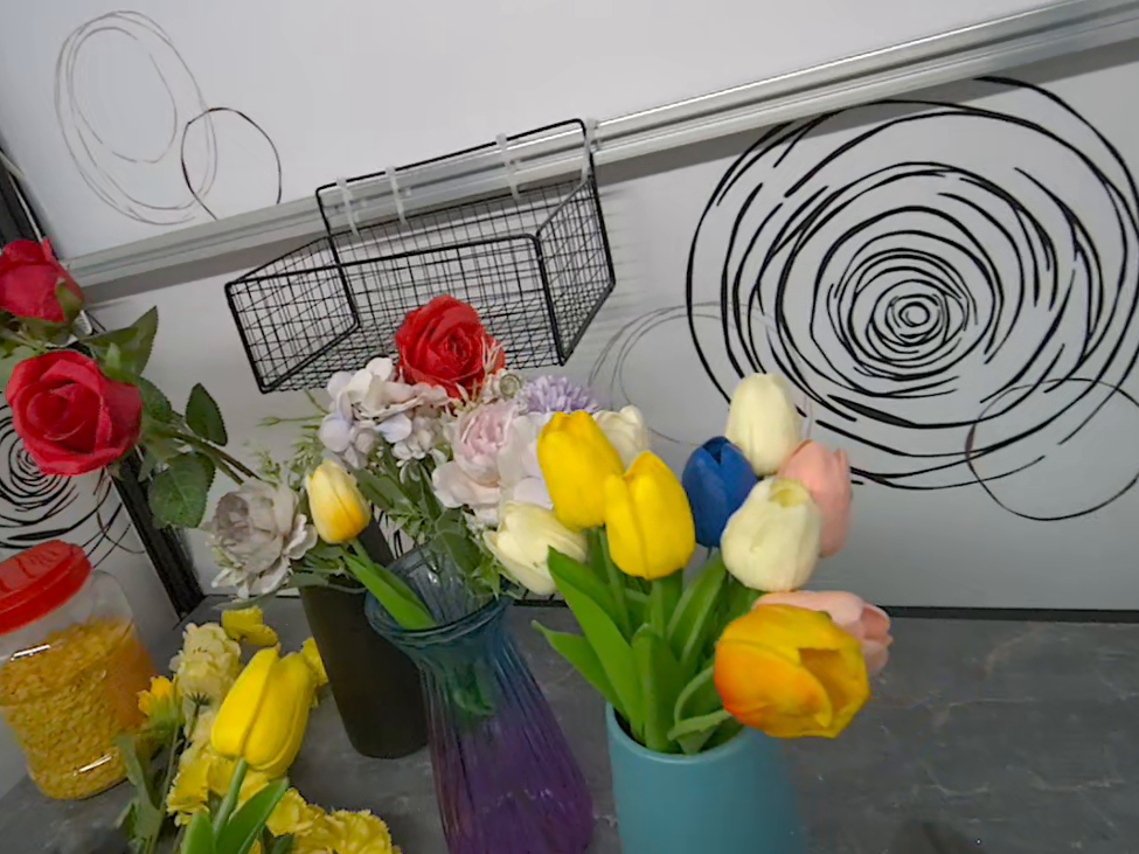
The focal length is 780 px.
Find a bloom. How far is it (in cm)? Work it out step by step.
Pixel: (790, 665)
Edge pixels: (715, 671), (866, 671)
Size in the image = 866 - 715 = 151 px
True size: about 3.8 cm
Distance = focal length * true size / size in the image = 780 * 3.8 / 151 = 19.6 cm
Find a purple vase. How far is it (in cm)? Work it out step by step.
Pixel: (509, 782)
Edge pixels: (429, 741), (546, 701)
Size in the image = sqrt((546 - 429)^2 + (741 - 701)^2) = 124 px
True size: about 8.0 cm
Distance = focal length * true size / size in the image = 780 * 8.0 / 124 = 50.3 cm
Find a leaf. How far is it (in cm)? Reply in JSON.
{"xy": [206, 422], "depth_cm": 51.4}
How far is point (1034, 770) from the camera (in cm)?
51.8
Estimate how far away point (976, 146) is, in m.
0.55
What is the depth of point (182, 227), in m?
0.84
